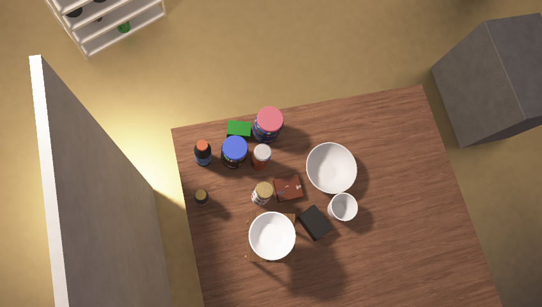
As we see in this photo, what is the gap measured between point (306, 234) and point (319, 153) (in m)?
0.261

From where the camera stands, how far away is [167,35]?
7.426 ft

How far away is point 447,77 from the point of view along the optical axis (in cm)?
233.8

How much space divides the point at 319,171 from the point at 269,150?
228 millimetres

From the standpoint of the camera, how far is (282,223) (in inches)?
39.06

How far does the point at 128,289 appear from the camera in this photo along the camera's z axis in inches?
40.42

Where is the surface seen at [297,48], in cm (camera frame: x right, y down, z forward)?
(16.6, -65.3, 236.9)

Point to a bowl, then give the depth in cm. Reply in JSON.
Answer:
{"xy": [331, 167], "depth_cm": 125.0}

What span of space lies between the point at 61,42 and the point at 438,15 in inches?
94.58

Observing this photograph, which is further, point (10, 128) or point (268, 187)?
point (10, 128)

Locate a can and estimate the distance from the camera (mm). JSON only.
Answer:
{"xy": [263, 193], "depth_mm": 1062}

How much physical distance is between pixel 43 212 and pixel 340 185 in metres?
1.545

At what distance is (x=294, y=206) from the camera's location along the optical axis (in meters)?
1.201

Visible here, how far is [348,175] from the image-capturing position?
1.226 m

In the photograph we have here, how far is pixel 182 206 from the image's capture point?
201.1cm

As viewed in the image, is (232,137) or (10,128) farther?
(10,128)

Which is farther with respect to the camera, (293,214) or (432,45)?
(432,45)

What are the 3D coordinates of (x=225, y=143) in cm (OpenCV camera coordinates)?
(-13.3, -2.9, 109.9)

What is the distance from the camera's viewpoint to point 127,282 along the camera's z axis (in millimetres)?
1028

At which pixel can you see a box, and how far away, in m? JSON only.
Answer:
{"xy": [314, 222], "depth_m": 1.150}
